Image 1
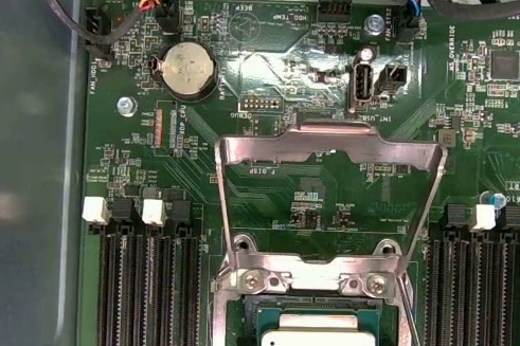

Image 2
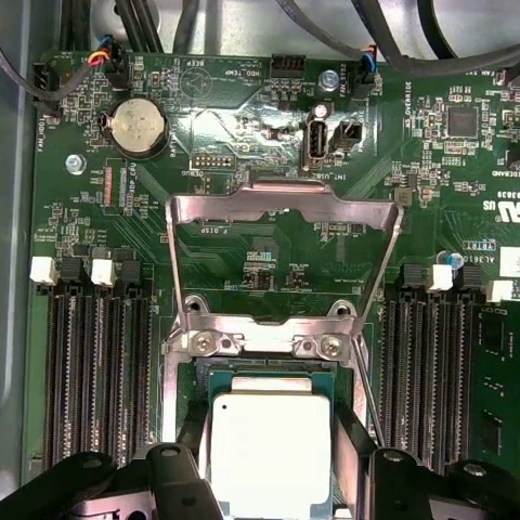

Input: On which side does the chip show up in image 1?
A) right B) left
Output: A)
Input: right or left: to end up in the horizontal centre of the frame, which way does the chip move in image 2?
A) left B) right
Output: A)
